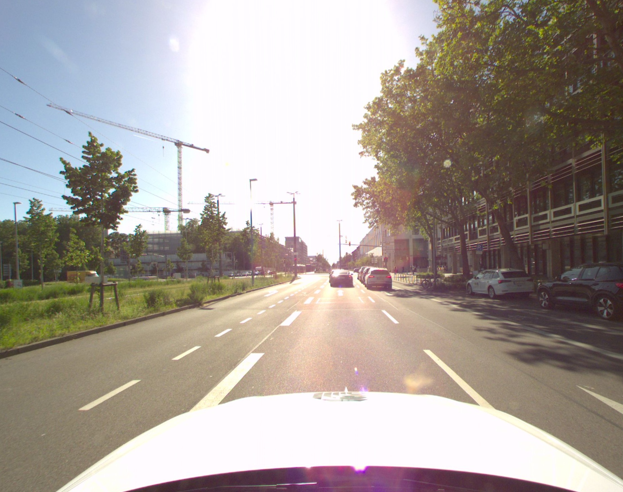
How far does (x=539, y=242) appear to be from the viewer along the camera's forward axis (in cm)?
2938

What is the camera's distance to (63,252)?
42706mm

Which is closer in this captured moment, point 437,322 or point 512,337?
point 512,337

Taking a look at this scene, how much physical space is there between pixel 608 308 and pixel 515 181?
14.9 ft

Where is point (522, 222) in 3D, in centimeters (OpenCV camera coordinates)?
(1948, -217, 2889)

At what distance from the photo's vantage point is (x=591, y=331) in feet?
23.1

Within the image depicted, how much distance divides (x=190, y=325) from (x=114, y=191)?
5109mm

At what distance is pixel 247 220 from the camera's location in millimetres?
30605

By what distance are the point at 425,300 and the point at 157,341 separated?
1213 cm

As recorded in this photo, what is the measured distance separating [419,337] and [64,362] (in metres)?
6.58

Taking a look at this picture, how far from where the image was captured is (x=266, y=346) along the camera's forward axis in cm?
647

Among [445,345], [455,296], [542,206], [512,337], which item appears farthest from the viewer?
[542,206]

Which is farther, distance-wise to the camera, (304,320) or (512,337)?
(304,320)

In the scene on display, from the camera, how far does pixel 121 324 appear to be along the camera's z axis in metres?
9.25

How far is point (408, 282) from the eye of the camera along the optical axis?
33006mm

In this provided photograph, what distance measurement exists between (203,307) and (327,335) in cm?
780

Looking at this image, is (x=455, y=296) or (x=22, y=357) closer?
(x=22, y=357)

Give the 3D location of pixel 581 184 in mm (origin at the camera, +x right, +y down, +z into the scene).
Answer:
(18970, -4283, 21890)

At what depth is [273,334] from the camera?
7731 mm

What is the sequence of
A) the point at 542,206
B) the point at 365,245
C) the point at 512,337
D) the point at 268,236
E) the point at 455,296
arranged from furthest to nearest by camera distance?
the point at 365,245
the point at 268,236
the point at 542,206
the point at 455,296
the point at 512,337

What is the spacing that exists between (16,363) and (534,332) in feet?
33.1

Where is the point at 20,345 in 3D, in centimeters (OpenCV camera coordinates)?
(-558, 192, 663)

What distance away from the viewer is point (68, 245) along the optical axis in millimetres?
43414
